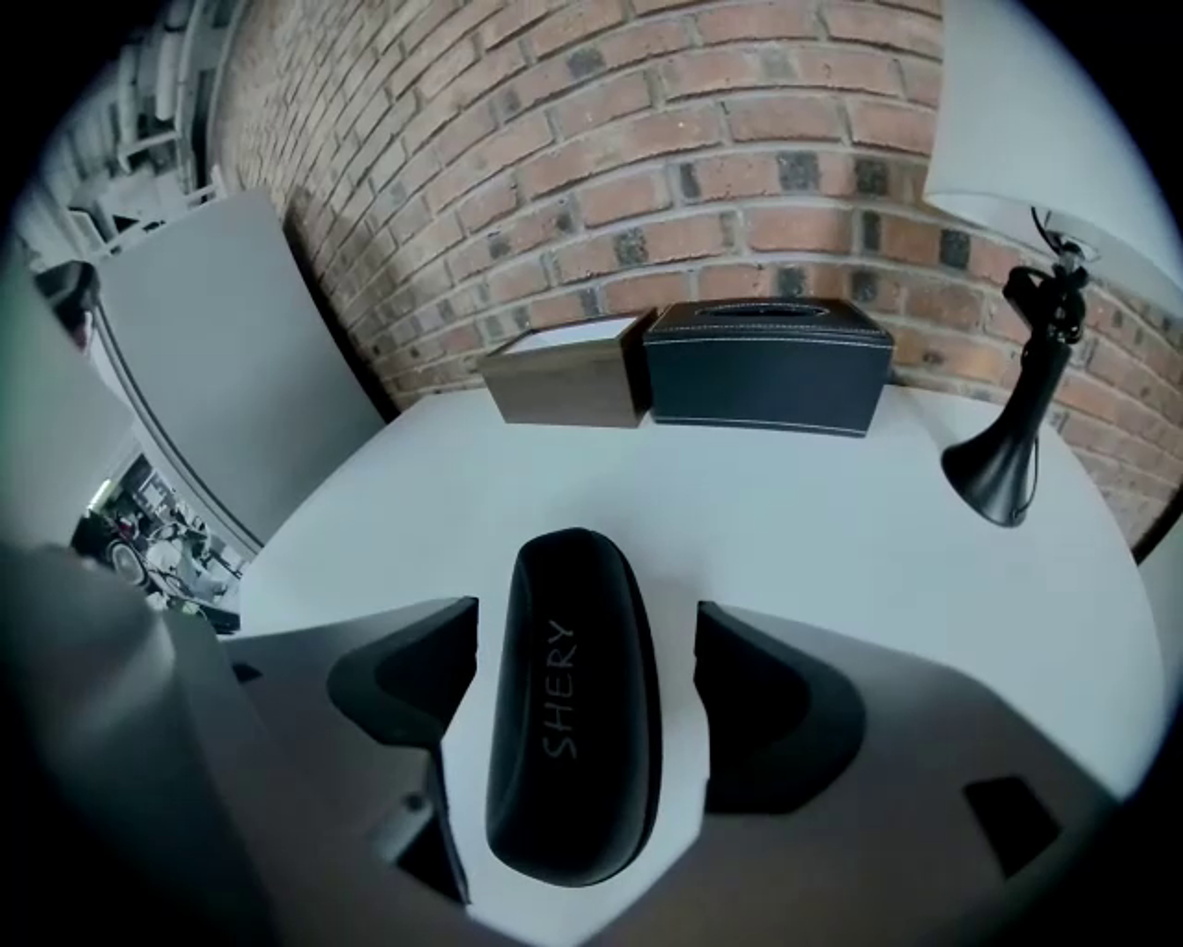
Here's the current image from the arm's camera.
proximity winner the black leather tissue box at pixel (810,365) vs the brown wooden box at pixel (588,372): The black leather tissue box
